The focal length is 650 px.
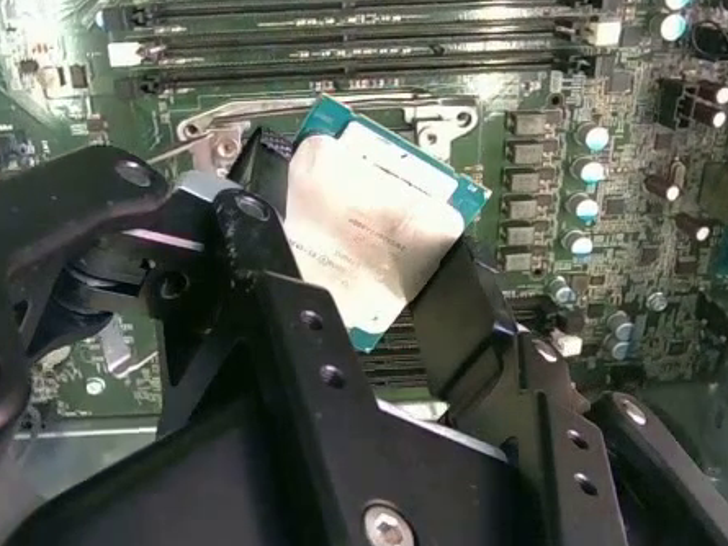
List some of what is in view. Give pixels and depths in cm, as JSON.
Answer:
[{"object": "cpu", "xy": [372, 242], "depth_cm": 15.2}]

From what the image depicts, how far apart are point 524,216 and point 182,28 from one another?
0.444 feet

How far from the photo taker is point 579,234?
246 mm

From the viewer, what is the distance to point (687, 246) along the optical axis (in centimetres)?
25.9

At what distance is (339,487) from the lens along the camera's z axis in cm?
6.6

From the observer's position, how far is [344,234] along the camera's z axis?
0.493 feet

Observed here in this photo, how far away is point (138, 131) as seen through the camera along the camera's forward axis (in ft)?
0.714

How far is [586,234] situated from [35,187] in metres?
0.207

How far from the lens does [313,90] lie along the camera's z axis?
8.53 inches

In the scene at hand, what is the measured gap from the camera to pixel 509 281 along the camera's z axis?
257 mm

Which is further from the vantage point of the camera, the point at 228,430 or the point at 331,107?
the point at 331,107

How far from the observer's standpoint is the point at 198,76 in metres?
0.210

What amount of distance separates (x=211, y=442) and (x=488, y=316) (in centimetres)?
7.5

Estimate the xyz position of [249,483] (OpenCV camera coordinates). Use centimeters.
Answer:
(-1.3, 2.3, 7.1)

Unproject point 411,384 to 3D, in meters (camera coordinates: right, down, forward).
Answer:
(0.019, 0.047, 0.274)

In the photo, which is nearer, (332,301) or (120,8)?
(332,301)

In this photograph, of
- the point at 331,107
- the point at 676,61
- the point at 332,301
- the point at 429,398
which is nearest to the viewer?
the point at 332,301
